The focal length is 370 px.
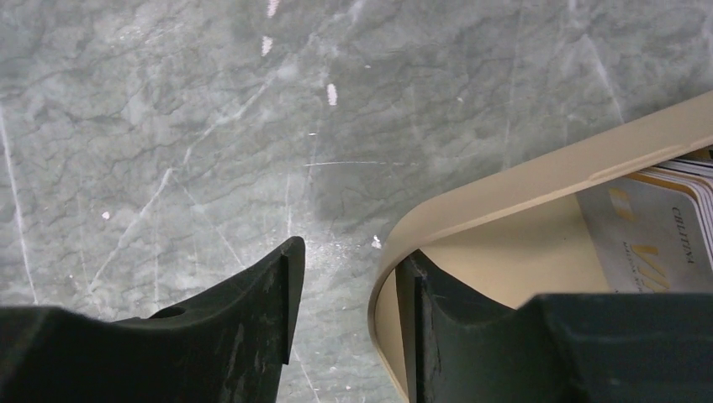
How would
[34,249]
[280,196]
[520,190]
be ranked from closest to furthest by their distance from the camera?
[520,190], [280,196], [34,249]

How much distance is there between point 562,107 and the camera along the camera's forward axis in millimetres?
137

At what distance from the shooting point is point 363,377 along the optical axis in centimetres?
19.3

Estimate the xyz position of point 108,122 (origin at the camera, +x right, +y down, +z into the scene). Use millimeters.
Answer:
(-115, -35, 162)

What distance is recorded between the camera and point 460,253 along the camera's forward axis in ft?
0.52

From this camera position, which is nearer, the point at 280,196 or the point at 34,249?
the point at 280,196

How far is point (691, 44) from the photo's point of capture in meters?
0.12

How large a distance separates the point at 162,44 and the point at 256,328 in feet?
0.42

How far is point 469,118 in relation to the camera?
14.3cm

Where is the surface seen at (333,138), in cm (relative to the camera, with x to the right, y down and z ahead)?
(-1.2, -2.6, 15.2)

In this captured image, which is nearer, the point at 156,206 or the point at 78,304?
the point at 156,206

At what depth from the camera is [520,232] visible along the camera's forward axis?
0.501ft

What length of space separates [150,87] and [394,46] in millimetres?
105

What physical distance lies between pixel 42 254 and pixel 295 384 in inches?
6.01

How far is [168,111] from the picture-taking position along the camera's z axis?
15.7 centimetres

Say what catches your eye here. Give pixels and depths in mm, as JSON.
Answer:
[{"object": "credit cards", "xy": [652, 227], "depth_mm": 111}, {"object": "shallow beige tray", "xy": [522, 180], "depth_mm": 126}]

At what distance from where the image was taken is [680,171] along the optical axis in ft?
0.34

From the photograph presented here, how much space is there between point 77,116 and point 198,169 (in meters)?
0.06
